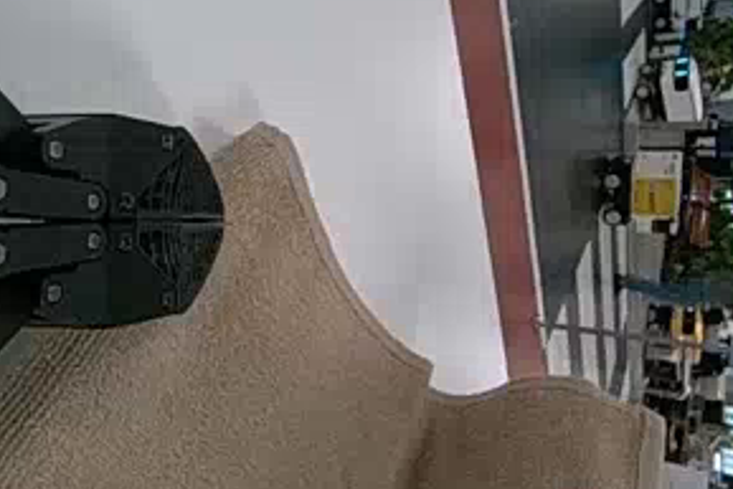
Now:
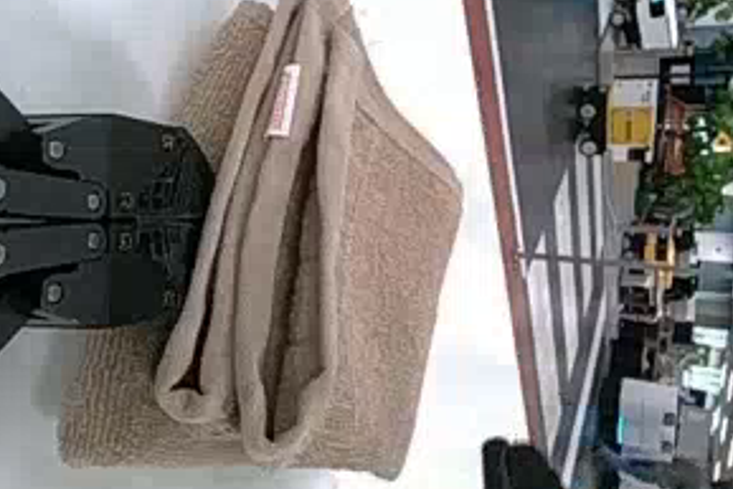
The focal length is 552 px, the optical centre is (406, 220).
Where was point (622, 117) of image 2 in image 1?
[646, 188]
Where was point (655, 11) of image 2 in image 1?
[680, 85]
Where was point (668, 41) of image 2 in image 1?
[693, 114]
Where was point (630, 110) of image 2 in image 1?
[654, 181]
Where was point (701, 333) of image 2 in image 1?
out of view
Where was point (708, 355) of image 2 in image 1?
out of view
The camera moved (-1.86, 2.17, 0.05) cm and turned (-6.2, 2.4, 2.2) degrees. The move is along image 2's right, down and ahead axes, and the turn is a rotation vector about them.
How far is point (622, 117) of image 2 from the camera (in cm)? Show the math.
In image 1: (646, 188)
Lens distortion: small
Corrected for the turn = (646, 188) rotated by (6.2, -2.4, -2.2) degrees = (619, 120)
Disparity in x = 619 − 622 = -3 px, too small to triangulate
Depth by eye ≈ 508.4 cm
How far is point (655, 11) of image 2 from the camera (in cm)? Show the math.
In image 1: (680, 85)
Lens distortion: small
Corrected for the turn = (680, 85) rotated by (6.2, -2.4, -2.2) degrees = (654, 13)
Disparity in y = 13 − 11 = 2 px, too small to triangulate
Depth by eye ≈ 658.8 cm
